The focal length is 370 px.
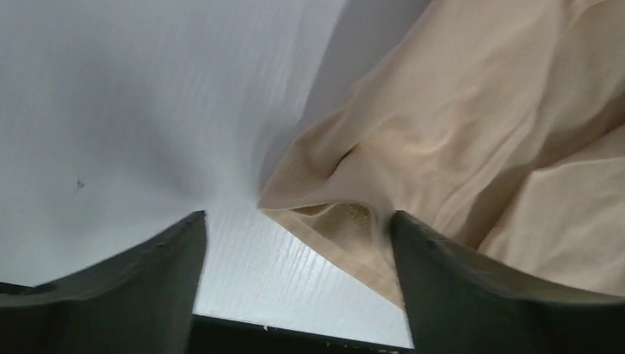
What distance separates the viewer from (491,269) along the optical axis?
0.290ft

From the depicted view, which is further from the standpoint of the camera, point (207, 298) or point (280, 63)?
point (207, 298)

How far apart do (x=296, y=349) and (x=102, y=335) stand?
14.0 cm

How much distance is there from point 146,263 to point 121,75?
7.8cm

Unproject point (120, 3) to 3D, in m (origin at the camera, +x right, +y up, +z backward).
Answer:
(-0.067, 0.061, -0.126)

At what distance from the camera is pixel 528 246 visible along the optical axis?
0.208m

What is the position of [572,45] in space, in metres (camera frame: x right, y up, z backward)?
(0.121, 0.061, -0.175)

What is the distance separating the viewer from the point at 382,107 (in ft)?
0.479

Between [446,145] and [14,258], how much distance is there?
0.620 feet

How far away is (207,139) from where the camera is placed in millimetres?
147

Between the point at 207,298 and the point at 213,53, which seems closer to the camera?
the point at 213,53

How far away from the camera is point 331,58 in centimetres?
15.0

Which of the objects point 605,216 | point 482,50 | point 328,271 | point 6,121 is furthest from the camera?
point 605,216

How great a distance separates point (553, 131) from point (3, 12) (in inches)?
9.27

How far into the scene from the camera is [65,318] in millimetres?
59

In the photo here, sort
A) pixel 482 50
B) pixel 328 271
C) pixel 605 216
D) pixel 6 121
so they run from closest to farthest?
1. pixel 6 121
2. pixel 482 50
3. pixel 328 271
4. pixel 605 216

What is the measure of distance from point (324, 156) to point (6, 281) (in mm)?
138

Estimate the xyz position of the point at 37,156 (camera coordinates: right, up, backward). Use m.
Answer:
(-0.103, 0.008, -0.134)

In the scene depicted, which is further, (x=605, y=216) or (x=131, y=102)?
(x=605, y=216)

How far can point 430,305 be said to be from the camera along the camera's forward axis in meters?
0.103

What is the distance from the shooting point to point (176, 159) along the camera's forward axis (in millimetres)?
147

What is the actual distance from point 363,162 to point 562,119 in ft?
0.365

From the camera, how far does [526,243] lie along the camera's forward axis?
207 millimetres
